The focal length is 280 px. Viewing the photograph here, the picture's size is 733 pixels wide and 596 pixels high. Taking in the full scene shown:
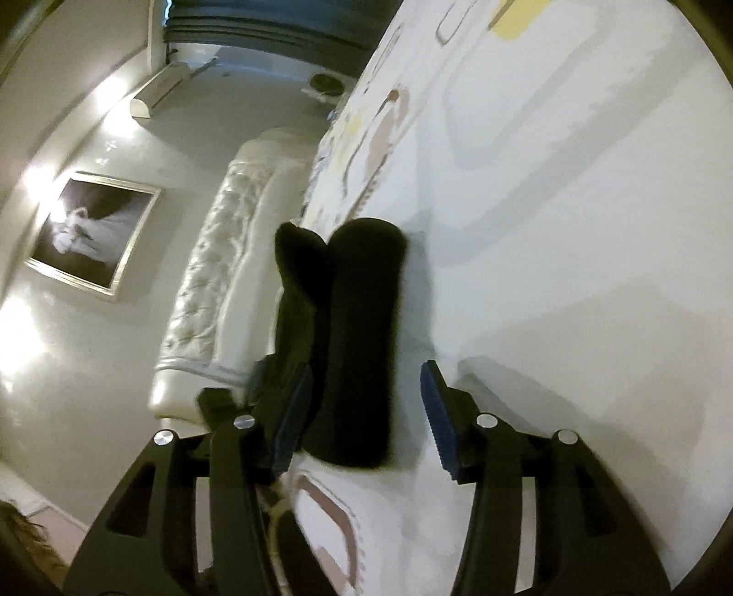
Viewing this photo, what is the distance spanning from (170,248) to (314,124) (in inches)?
65.06

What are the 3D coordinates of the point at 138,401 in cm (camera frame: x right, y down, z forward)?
(-134.6, 61.6, 114.9)

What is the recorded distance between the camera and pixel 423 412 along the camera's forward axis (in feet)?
0.434

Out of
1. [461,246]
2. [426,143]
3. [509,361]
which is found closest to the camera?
[509,361]

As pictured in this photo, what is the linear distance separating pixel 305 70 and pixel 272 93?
18.84 inches

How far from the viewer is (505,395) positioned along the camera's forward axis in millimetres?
89

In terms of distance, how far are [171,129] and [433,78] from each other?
267.9 cm

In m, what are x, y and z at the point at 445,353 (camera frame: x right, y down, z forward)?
(0.038, 0.028, 0.130)

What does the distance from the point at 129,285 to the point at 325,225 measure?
1.594m

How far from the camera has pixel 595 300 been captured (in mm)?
63

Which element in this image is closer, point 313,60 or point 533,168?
point 533,168

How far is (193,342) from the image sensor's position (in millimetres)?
1165

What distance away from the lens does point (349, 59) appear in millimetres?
2106

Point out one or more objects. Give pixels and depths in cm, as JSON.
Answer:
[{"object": "pants", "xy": [362, 344], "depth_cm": 17.4}]

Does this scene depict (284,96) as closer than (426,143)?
No

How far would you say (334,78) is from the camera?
2183 millimetres

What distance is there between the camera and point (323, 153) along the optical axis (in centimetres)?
140.7

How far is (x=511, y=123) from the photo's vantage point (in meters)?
0.108
